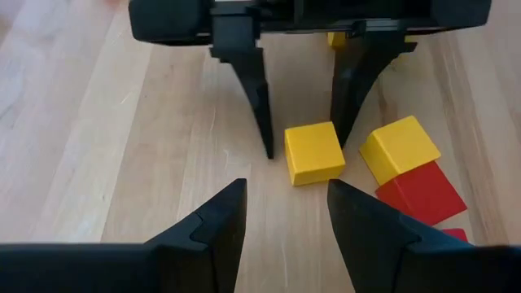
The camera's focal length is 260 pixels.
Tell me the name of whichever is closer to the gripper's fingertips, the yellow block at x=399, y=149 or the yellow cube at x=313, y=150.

yellow cube

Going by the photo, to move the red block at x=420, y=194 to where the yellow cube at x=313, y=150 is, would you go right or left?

left

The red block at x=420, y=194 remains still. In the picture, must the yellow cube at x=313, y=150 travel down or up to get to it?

down

